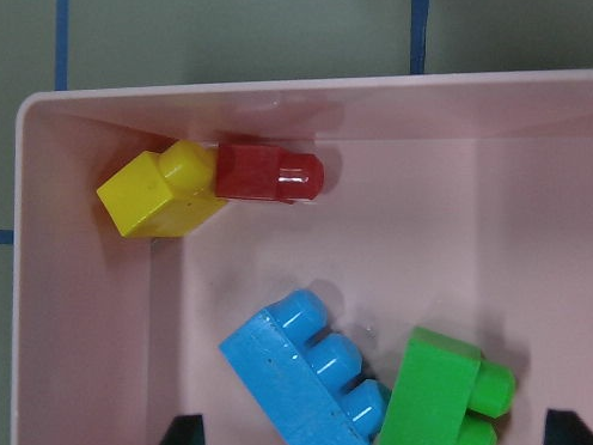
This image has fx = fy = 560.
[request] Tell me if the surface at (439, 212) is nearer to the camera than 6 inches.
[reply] nope
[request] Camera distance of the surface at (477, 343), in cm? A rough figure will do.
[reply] I'd estimate 31 centimetres.
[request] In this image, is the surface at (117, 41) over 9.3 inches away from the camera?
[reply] yep
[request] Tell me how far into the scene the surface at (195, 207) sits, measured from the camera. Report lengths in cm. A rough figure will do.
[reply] About 33 centimetres.
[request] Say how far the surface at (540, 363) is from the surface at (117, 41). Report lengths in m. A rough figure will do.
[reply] Just about 0.33 metres.
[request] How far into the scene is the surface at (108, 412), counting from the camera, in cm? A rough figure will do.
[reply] I'd estimate 34 centimetres.
